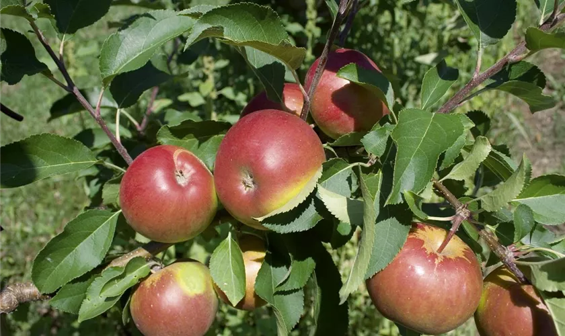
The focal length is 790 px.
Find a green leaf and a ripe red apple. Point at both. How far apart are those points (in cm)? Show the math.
Green leaf: pixel (366, 234), depth ≈ 46.9 cm
Ripe red apple: pixel (265, 163), depth ≈ 49.5 cm
Offset in the image plane ≈ 7.4 cm
Depth offset = 49.5 − 46.9 = 2.6 cm
Distance = √(offset in the image plane² + depth offset²) = √(7.4² + 2.6²) = 7.8 cm
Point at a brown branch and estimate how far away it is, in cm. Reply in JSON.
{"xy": [81, 96], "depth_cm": 58.5}
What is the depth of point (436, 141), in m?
0.469
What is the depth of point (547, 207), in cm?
51.2
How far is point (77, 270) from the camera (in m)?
0.559
